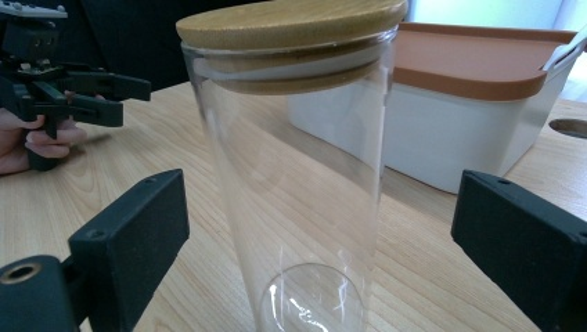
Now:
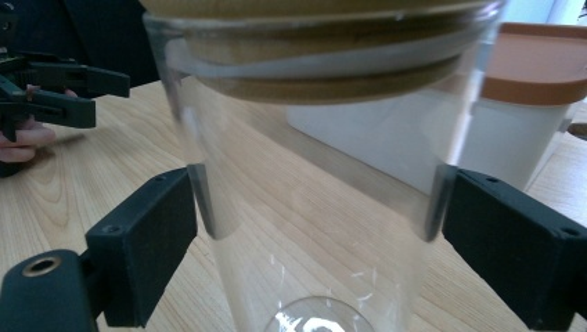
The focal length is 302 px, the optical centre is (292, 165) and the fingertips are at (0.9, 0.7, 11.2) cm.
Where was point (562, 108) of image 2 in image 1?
[519, 103]
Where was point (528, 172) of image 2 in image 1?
[499, 161]
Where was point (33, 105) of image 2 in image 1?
[73, 107]
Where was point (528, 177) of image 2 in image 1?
[499, 166]
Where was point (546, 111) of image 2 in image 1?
[506, 105]
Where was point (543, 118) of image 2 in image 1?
[505, 112]
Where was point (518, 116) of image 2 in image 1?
[484, 111]
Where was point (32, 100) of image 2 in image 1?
[71, 103]
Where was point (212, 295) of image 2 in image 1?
[223, 262]
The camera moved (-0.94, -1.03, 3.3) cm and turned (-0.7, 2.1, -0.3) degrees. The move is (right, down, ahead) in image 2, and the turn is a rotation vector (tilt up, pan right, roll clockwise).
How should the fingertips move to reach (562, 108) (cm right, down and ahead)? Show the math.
Same point in image 1: (519, 103)
Lens distortion: small
With the camera's turn undone = (519, 103) rotated by (0.7, -2.1, 0.3) degrees = (503, 102)
Parallax in x = 503 - 562 = -59 px
Pixels from centre = 503 - 292 = 211 px
Depth = (focal length · move right - pixels from centre · move ahead) / parallax = (302 · (-0.94) - 211 · 3.3) / (-59) = (-283.88 - 696.3) / (-59) = -980.18 / (-59) = 16.6 cm
Right of the camera ≈ 15.0 cm
Down from the camera ≈ -3.2 cm
From the fingertips = (right, down, depth) - fingertips = (15.0, -3.2, 16.6) - (0.9, 0.7, 11.2) = (14.1, -3.9, 5.4) cm
Is that point where the fingertips would close? no
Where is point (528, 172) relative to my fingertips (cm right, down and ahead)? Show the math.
Same point in image 1: (499, 161)
Lens distortion: small
With the camera's turn undone = (499, 161) rotated by (0.7, -2.1, 0.3) degrees = (483, 158)
Parallax in x = 483 - 528 = -45 px
Pixels from centre = 483 - 292 = 191 px
Depth = (focal length · move right - pixels from centre · move ahead) / parallax = (302 · (-0.94) - 191 · 3.3) / (-45) = (-283.88 - 630.3) / (-45) = -914.18 / (-45) = 20.3 cm
Right of the camera ≈ 16.0 cm
Down from the camera ≈ 0.4 cm
From the fingertips = (right, down, depth) - fingertips = (16.0, 0.4, 20.3) - (0.9, 0.7, 11.2) = (15.1, -0.3, 9.1) cm
Is that point where the fingertips would close? no
